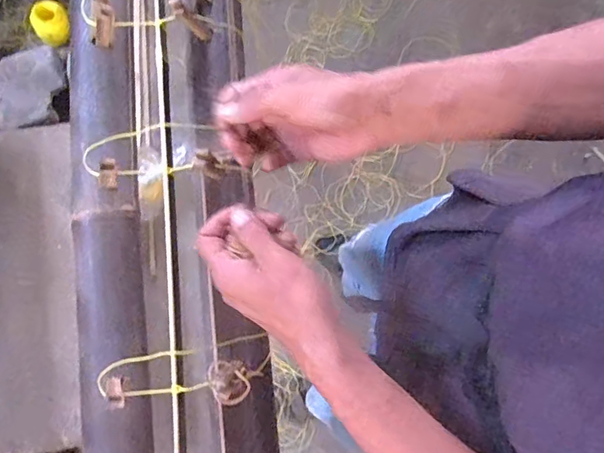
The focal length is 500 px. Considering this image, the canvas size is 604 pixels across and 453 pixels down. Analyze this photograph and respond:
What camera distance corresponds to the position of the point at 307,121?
1.147 ft

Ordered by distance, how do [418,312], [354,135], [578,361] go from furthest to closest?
[418,312] → [354,135] → [578,361]

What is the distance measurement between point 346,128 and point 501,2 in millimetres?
1533

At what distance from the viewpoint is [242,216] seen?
1.228 ft

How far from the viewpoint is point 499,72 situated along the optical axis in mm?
348

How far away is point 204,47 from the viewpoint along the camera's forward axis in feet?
1.574

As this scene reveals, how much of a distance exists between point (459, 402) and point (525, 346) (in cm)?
9.3

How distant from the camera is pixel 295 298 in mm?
346

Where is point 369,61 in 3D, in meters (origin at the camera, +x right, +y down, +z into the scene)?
(0.207, -0.514, 1.585)

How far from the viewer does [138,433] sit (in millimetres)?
415

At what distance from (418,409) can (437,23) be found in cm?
151.6

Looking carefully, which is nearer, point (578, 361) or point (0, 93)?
point (578, 361)

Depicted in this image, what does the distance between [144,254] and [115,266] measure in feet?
0.101

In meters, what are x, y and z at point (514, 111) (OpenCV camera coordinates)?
(0.141, -0.077, 0.353)

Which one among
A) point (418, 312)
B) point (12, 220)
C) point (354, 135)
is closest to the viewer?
point (354, 135)

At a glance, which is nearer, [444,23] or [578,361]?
[578,361]

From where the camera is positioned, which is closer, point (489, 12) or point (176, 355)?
point (176, 355)

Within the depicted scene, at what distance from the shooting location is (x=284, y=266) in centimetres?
35.2

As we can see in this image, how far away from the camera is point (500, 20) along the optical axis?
164.3 cm

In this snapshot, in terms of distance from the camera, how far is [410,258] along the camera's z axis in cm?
48.3

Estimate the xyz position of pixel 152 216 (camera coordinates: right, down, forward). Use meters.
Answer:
(-0.144, -0.009, 0.469)

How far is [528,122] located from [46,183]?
111.1cm

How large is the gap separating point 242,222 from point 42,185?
3.202ft
